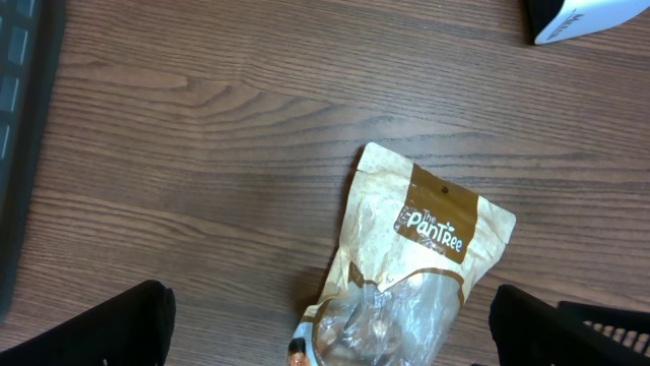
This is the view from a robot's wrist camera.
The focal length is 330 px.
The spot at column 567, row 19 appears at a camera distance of 25.5 centimetres.
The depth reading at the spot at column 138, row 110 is 29.6 centimetres.
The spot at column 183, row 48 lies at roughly 29.6 centimetres from the camera.
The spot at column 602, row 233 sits 29.7 centimetres from the camera.
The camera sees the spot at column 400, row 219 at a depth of 26.1 centimetres.
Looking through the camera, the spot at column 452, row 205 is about 27.3 centimetres away.
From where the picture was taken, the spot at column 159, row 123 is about 29.6 centimetres away.
